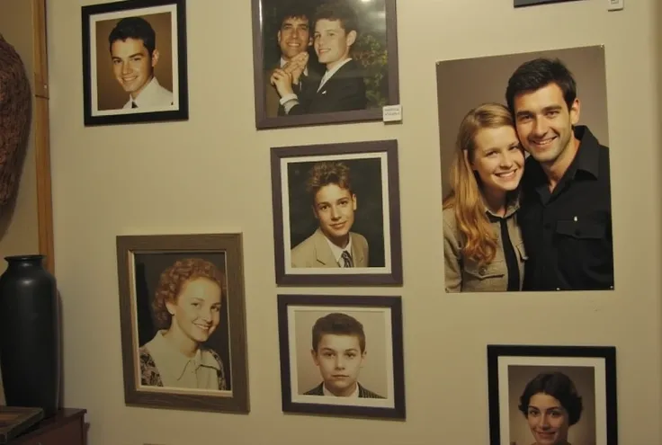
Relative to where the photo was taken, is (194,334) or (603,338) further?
(194,334)

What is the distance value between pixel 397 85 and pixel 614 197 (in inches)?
30.3

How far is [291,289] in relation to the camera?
85.8 inches

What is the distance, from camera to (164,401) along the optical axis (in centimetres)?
231

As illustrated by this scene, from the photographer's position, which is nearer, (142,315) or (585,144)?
(585,144)

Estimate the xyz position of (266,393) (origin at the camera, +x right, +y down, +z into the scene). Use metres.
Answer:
(-0.23, 0.61, 2.22)

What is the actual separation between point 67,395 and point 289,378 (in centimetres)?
93

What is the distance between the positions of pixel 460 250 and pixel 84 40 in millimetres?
1608

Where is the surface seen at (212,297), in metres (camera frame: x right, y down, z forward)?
(-0.43, 0.27, 2.25)

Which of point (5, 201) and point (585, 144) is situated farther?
point (5, 201)

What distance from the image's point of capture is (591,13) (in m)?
1.91

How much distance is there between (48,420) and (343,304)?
1113mm

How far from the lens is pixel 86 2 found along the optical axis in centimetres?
237

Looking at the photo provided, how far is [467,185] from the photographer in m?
2.03

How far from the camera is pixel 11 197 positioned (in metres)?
2.33

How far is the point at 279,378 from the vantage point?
2.21m

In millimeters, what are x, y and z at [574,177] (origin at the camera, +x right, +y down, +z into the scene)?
(760, -141, 1937)

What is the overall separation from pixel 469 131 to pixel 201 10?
1058 millimetres

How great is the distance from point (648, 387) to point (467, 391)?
54cm

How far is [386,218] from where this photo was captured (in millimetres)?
2082

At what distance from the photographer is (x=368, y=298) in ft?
6.88
